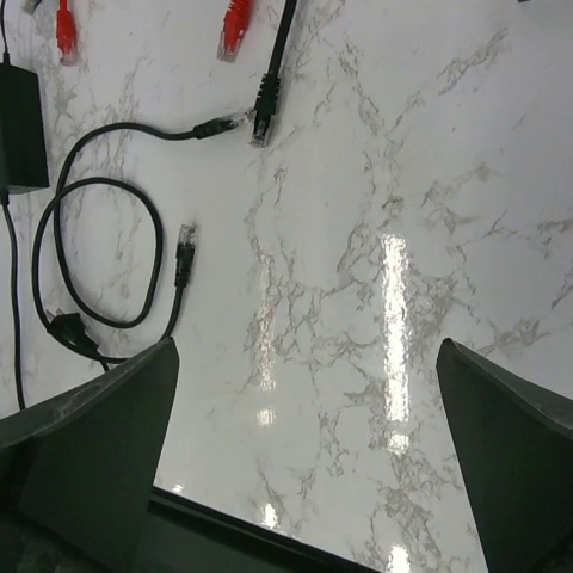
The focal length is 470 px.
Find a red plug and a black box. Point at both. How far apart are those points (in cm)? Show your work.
Red plug: at (235, 26), depth ≈ 29.3 cm
Black box: at (1, 92), depth ≈ 39.7 cm
Gap in the image plane ≈ 21.9 cm
Depth gap = 39.7 - 29.3 = 10.4 cm
Distance = √(gap in the image plane² + depth gap²) = √(21.9² + 10.4²) = 24.2 cm
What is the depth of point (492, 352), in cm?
24.2
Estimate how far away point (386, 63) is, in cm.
25.5
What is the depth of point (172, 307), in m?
0.354
